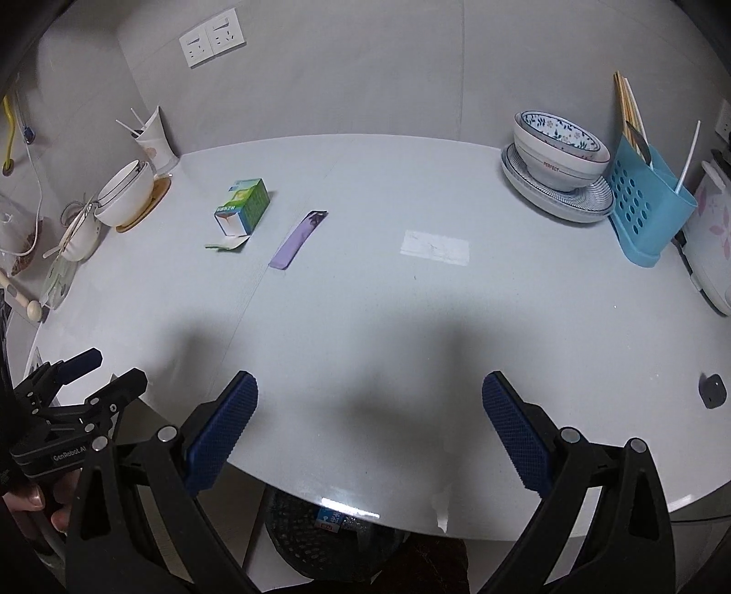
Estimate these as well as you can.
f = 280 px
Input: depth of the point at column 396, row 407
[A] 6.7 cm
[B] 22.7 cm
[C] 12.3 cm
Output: B
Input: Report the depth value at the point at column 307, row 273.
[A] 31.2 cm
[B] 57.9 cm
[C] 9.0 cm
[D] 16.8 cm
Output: A
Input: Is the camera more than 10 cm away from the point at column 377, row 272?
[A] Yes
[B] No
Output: A
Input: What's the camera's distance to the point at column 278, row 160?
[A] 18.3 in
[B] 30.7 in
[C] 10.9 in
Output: A
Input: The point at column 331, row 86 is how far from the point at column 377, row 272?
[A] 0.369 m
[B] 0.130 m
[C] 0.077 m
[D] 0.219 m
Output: A
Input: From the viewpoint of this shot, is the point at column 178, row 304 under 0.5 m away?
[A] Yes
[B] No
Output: A
